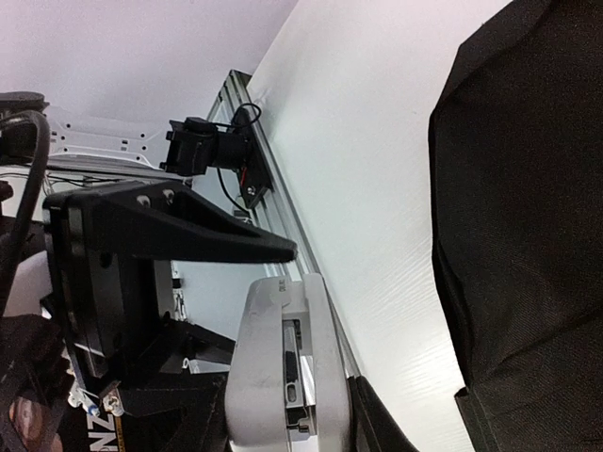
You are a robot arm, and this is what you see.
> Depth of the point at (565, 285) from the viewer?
11 centimeters
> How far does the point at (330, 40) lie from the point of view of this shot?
41 centimeters
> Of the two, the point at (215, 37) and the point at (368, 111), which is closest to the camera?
The point at (368, 111)
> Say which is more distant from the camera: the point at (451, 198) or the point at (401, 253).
The point at (401, 253)
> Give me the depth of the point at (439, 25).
27 centimeters
